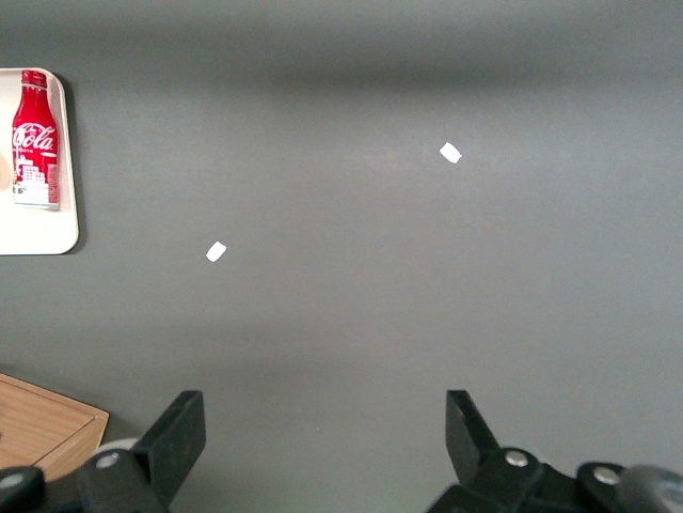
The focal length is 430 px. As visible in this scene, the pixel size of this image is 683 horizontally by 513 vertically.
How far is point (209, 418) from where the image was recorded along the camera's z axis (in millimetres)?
660

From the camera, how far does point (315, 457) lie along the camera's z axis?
2.086ft

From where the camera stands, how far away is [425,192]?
1.895 ft

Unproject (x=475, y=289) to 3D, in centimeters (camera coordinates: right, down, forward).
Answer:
(18.0, 5.0, 59.8)

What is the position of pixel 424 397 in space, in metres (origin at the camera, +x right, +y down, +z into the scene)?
(0.112, 0.212, 0.625)

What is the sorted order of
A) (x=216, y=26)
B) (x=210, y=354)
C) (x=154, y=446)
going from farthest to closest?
1. (x=210, y=354)
2. (x=216, y=26)
3. (x=154, y=446)

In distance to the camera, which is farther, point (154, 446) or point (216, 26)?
point (216, 26)

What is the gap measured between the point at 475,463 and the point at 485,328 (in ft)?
1.736

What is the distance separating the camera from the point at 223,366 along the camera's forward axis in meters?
0.611

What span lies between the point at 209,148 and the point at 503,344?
493 millimetres

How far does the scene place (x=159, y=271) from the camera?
588 millimetres

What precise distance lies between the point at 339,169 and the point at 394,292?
0.186m

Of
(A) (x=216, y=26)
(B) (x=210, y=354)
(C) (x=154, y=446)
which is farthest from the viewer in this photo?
(B) (x=210, y=354)

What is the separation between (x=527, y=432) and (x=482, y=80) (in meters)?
0.511

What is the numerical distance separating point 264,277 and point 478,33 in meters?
0.430

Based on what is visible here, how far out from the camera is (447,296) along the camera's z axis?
600 mm

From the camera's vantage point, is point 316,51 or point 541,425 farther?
point 541,425

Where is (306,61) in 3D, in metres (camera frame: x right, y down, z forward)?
(-0.053, -0.249, 0.553)

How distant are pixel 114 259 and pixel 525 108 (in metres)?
0.591

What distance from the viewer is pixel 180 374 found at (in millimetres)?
612

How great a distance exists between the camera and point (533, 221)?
0.585 m

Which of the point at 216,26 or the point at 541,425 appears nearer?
the point at 216,26

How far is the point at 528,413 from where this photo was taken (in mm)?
632
